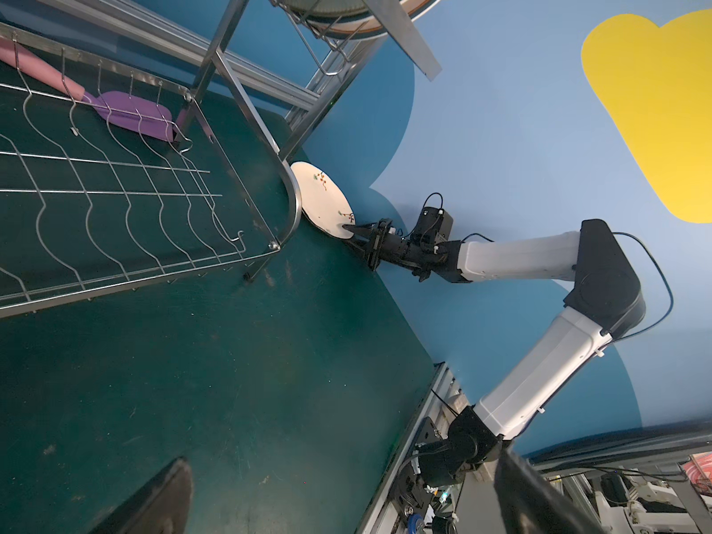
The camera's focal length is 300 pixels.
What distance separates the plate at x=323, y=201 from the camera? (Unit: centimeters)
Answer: 70.9 centimeters.
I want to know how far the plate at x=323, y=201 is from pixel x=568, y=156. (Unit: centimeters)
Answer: 49.8 centimeters.
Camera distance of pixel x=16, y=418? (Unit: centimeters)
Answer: 20.1 centimeters.
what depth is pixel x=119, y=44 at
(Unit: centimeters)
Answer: 44.0 centimeters.
